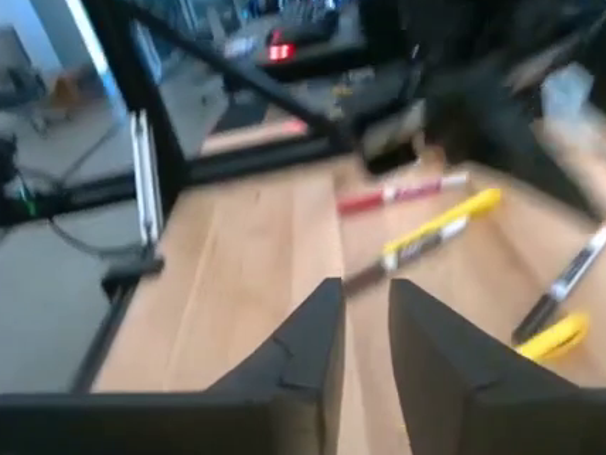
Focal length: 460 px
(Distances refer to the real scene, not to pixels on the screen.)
The distance of the spot at pixel column 104, row 308 from the spot at pixel column 486, row 36 is about 389 mm.
In camera coordinates, the spot at pixel column 104, row 308 has a depth of 435 mm.
The straight-line distance between the spot at pixel column 496, row 247 and the spot at pixel column 419, row 342 is 316 mm.
The distance between the camera and the spot at pixel column 486, row 36 comes out to 204 mm.
